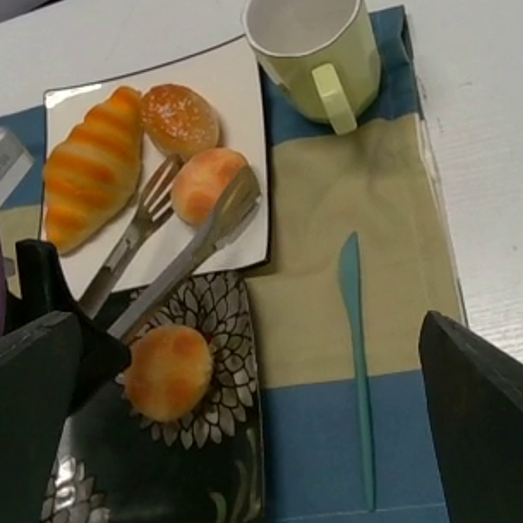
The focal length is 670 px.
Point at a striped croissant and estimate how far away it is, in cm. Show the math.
Position in the image: (91, 174)
Edge pixels: (64, 140), (129, 199)
Span in pixels = sqrt((129 - 64)^2 + (199 - 140)^2) = 88 px
Actual span: about 7.2 cm
Distance = focal length * actual span / span in pixels = 670 * 7.2 / 88 = 54.8 cm
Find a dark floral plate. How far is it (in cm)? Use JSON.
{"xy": [144, 491], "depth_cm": 47.1}
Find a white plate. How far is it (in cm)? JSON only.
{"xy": [220, 74], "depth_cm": 57.6}
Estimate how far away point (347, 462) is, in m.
0.441
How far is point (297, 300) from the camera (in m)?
0.489
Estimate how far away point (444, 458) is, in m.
0.133
